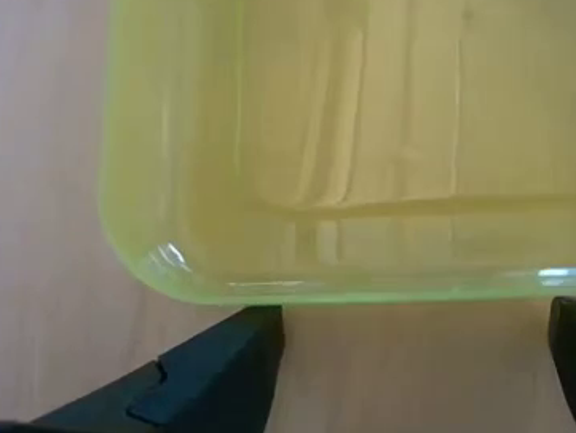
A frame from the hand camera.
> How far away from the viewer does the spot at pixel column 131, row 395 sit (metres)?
0.067m
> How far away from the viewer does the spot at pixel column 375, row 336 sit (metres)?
0.113m
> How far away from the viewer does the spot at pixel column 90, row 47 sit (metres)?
0.141m
